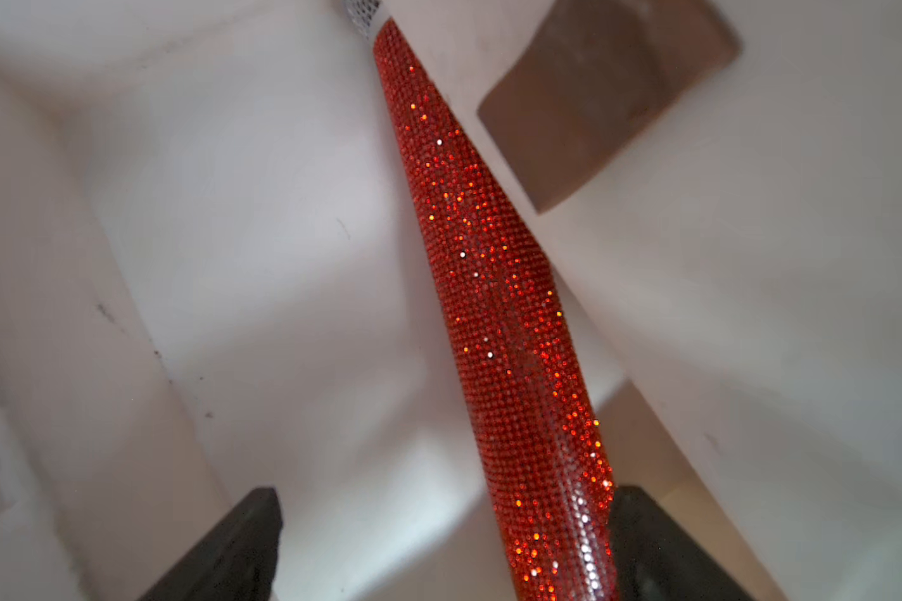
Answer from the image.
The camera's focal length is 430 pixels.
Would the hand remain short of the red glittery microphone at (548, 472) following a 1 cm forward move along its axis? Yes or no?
Yes.

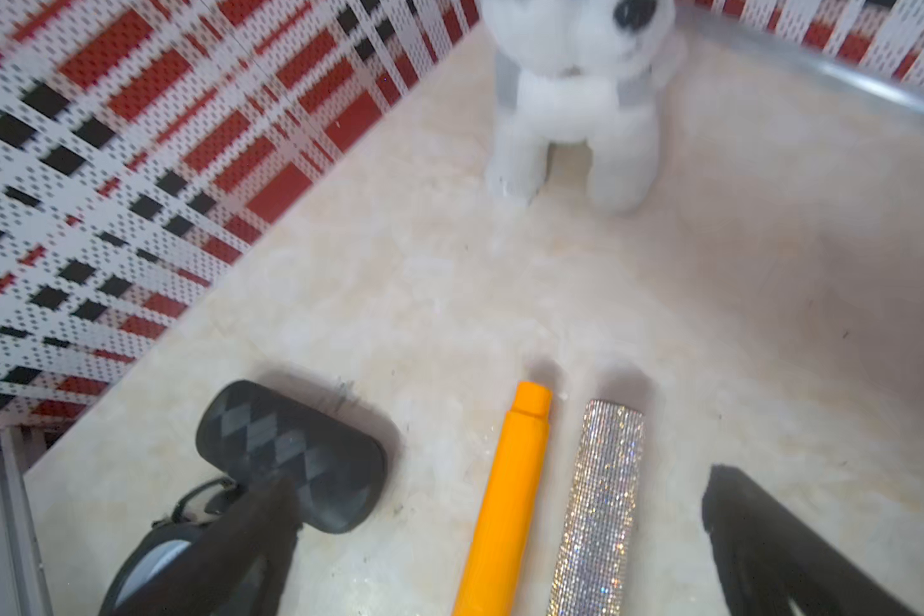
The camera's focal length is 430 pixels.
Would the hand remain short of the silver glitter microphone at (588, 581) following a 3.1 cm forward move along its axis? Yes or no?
Yes.

